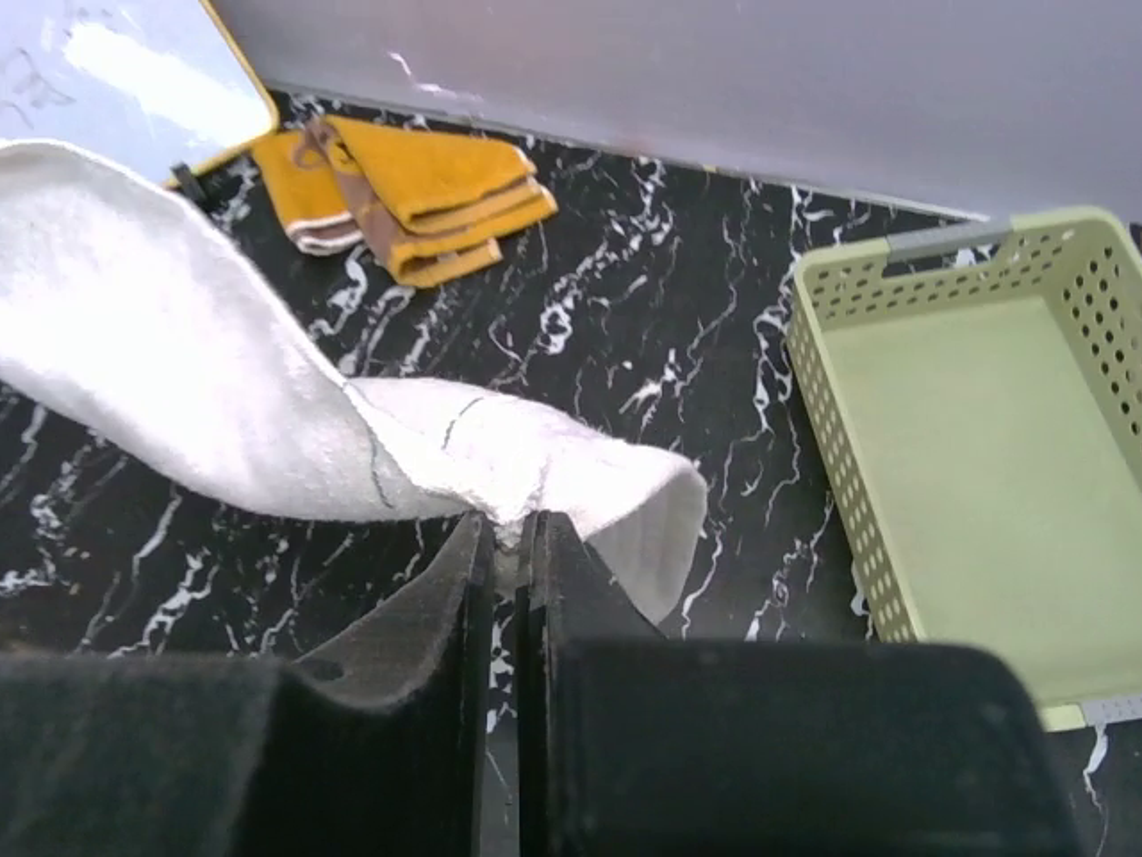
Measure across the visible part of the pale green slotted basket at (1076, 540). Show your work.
Actual size ≈ 29.8 cm
Opposite edges: (1010, 222), (1098, 721)
Size in the image = √((1098 − 1010)² + (721 − 222)²) = 507 px
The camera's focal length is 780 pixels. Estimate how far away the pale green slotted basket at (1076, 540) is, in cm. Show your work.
Depth = focal length × actual size ÷ size in the image = 780 × 29.8 ÷ 507 = 45.8 cm
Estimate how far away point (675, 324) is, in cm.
57.6
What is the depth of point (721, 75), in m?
0.58
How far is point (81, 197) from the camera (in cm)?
17.4
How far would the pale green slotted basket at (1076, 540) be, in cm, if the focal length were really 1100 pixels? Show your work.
Depth = focal length × actual size ÷ size in the image = 1100 × 29.8 ÷ 507 = 64.7 cm
